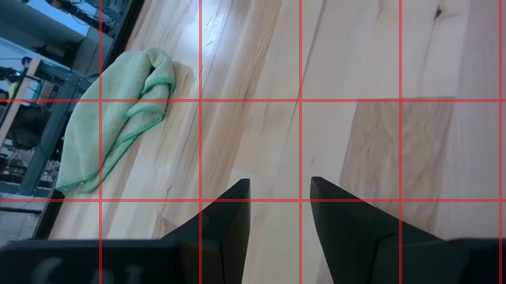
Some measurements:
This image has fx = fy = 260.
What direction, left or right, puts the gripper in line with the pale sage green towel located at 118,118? left
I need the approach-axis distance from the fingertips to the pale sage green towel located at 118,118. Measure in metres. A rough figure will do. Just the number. 0.23
